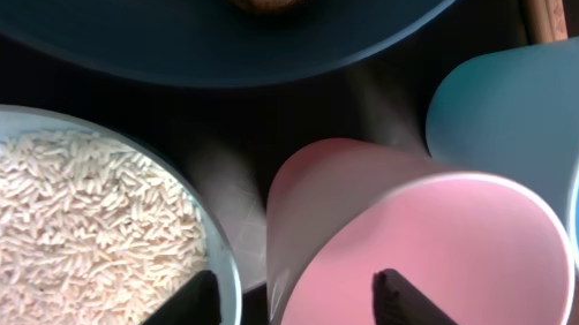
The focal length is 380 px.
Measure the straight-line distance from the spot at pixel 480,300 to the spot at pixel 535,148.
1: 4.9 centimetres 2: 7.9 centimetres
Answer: 1
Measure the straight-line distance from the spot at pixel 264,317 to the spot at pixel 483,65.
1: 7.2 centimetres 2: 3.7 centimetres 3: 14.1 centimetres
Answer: 3
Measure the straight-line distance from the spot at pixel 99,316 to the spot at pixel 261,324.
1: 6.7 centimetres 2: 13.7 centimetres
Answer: 1
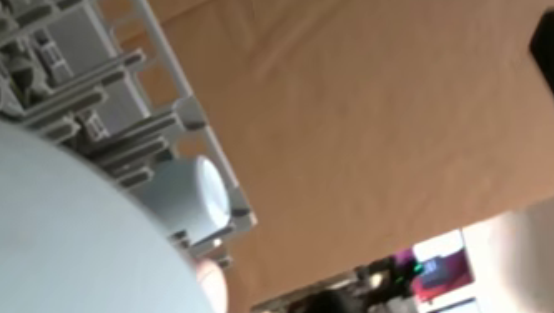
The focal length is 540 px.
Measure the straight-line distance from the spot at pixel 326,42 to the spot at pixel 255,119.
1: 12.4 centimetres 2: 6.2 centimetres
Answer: 1
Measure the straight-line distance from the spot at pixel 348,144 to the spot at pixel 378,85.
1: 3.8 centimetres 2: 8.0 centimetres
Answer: 2
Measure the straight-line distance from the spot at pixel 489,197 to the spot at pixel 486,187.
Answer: 1.6 centimetres
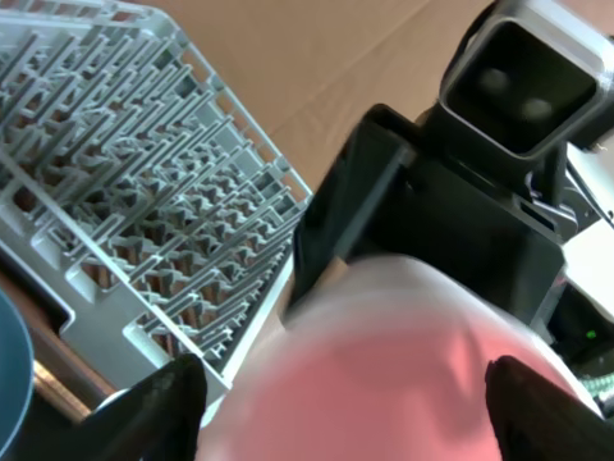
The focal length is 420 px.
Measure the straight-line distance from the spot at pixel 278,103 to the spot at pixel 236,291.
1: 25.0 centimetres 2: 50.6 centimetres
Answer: 2
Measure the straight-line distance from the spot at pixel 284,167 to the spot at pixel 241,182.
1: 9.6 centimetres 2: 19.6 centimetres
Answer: 1
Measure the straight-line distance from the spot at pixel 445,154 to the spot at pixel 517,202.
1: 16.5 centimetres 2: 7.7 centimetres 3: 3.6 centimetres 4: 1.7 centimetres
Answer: 3
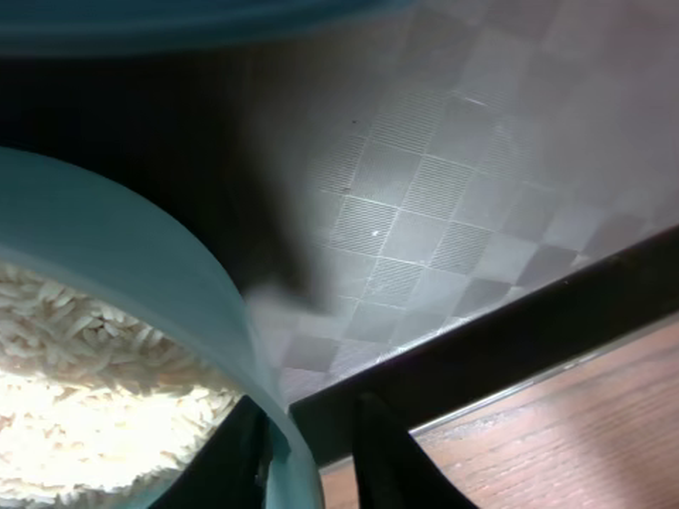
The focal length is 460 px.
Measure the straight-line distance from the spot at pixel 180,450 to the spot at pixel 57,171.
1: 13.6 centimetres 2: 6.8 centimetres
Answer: 2
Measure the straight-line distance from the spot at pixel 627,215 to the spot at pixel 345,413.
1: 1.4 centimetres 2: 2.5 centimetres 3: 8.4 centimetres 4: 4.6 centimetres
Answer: 3
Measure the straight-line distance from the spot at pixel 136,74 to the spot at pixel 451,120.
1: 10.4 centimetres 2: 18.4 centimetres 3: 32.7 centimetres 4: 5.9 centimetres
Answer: 4
